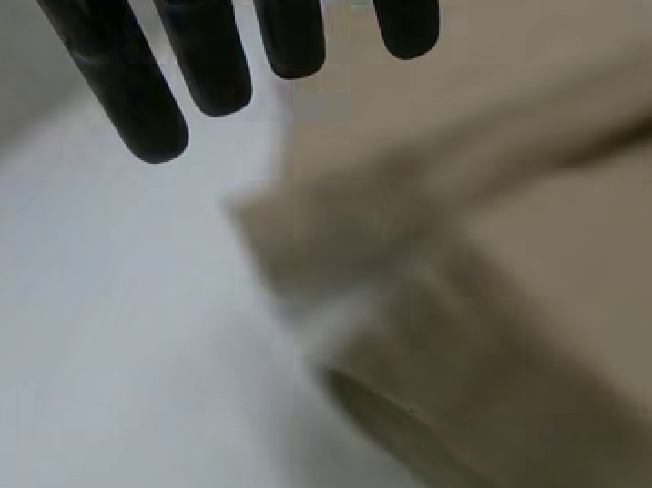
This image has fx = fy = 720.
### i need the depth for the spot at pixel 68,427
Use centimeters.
45.3

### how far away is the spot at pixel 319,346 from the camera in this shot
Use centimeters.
41.7

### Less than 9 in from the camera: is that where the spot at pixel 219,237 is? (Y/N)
N

